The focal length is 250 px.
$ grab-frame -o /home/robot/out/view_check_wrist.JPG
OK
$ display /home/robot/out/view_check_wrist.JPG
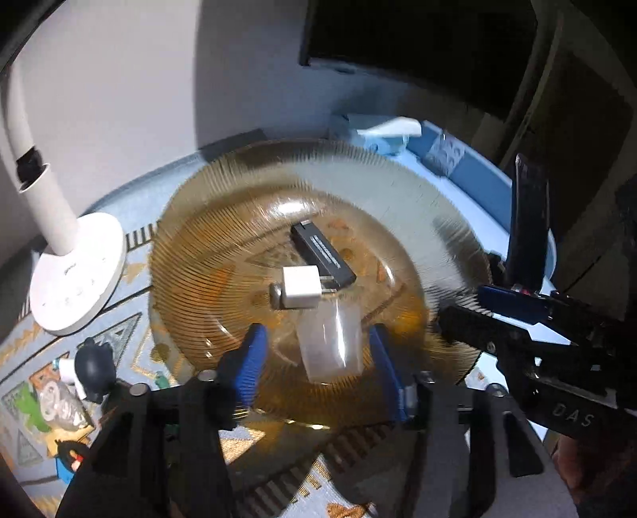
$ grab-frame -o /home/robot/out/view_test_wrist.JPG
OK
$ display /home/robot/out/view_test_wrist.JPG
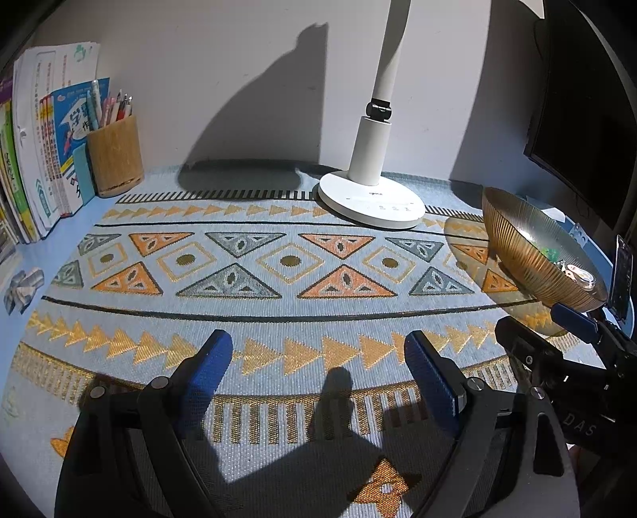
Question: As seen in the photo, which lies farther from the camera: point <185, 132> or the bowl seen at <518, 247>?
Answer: point <185, 132>

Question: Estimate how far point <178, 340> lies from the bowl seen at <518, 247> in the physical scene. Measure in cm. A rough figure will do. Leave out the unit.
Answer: 33

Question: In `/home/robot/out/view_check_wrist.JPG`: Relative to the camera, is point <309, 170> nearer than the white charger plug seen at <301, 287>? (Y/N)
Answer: N

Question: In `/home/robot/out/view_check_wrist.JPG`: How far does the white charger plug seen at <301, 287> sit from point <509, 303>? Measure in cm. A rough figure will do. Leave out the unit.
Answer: 16

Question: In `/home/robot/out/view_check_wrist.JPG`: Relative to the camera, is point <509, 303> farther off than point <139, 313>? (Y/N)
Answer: N

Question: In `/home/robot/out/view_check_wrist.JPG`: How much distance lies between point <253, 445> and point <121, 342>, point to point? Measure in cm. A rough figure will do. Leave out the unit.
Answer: 14

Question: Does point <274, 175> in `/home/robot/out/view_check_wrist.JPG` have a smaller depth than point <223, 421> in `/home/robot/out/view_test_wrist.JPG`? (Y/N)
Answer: N

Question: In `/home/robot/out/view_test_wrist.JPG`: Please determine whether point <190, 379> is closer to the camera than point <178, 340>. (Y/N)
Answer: Y

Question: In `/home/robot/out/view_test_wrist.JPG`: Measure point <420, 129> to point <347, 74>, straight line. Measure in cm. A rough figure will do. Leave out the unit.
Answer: 16

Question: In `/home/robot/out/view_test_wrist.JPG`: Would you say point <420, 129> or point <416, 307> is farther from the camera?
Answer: point <420, 129>

